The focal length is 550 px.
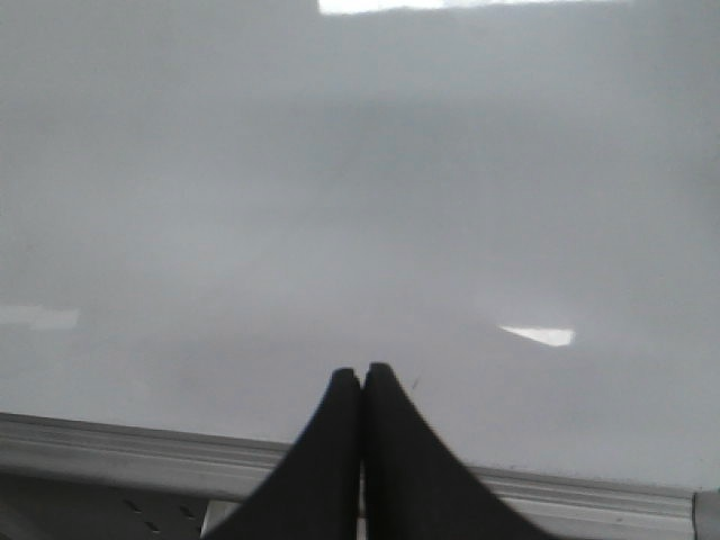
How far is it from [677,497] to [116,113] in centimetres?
22.3

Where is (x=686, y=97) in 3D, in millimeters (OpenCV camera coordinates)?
(100, -50, 173)

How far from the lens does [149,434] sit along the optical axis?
192mm

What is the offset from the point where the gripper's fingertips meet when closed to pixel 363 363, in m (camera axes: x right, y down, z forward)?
(-0.001, 0.004, 0.069)

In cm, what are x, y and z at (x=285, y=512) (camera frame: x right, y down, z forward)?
(-0.9, 3.0, 6.6)

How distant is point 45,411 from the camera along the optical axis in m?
0.198

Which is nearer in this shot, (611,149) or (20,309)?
(611,149)

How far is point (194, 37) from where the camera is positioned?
191 mm

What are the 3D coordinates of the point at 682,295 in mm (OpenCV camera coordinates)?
(99, 12, 174)

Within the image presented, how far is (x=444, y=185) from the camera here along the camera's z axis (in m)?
0.183

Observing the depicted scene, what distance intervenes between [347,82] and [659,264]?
11.7cm

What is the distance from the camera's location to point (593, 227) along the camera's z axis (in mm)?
177

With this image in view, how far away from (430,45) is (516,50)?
28mm

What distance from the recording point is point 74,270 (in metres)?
0.200

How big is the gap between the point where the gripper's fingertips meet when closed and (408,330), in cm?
6.9

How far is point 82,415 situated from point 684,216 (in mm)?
212

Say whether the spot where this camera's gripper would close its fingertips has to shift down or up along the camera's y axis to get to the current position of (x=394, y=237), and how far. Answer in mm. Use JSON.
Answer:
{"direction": "up", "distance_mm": 39}

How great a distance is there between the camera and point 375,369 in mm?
113

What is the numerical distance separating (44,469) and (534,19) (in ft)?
0.736

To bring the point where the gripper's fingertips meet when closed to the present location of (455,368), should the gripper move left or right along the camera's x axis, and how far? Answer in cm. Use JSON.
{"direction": "right", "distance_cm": 2.9}

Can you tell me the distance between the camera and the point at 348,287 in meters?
0.187

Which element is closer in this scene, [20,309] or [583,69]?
[583,69]

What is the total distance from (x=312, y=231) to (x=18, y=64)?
122mm

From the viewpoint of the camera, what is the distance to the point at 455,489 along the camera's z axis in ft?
0.232
